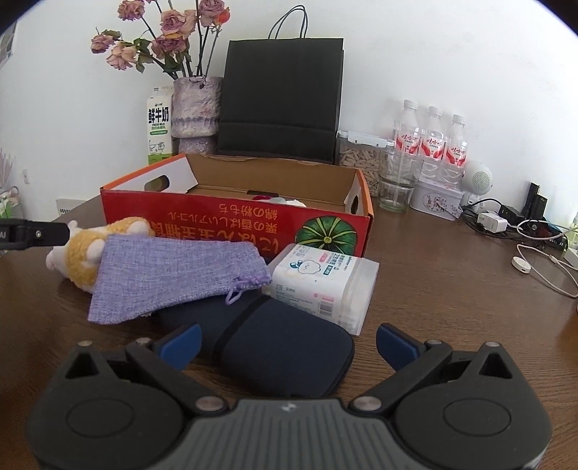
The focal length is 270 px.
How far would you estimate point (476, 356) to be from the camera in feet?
0.23

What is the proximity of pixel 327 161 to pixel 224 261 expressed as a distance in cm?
38.7

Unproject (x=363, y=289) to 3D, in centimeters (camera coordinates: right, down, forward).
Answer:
(5.3, 2.1, 18.9)

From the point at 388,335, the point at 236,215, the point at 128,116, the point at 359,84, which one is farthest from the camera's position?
the point at 128,116

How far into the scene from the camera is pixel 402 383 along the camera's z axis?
2.47 inches

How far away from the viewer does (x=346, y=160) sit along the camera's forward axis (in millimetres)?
509

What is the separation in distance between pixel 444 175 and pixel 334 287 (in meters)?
0.51

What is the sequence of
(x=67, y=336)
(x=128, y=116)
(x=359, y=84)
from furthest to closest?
(x=128, y=116) > (x=359, y=84) > (x=67, y=336)

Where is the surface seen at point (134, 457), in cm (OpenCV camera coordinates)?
(-2.9, 3.7, 3.4)

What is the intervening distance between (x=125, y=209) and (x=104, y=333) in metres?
0.16

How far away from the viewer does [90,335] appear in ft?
0.57

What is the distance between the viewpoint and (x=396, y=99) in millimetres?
508

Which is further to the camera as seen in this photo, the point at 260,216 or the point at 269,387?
the point at 260,216

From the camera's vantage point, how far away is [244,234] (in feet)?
0.88

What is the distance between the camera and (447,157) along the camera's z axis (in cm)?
50.2

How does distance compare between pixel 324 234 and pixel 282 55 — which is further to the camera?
pixel 282 55

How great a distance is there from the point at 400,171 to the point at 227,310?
16.42 inches

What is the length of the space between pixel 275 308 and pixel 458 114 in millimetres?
639

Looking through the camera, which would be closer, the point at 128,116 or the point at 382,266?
the point at 382,266

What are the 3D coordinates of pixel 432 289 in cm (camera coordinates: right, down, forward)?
(15.9, 3.2, 26.8)

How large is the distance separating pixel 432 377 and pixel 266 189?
44.6 centimetres

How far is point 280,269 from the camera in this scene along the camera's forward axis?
20.6 cm

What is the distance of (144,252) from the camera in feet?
0.68
